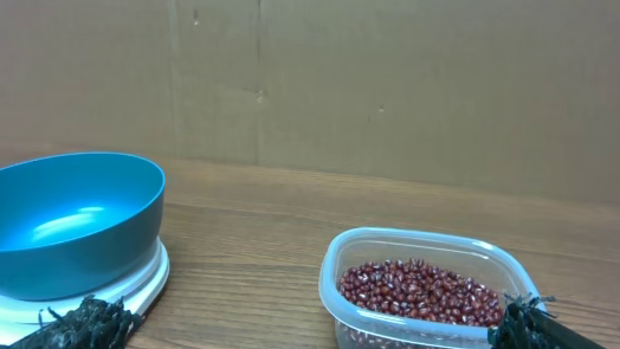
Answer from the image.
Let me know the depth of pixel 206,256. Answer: 16 inches
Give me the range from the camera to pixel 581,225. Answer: 20 inches
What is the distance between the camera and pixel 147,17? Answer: 23 inches
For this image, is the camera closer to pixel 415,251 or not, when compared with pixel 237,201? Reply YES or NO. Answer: YES
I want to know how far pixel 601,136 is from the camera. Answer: 22 inches
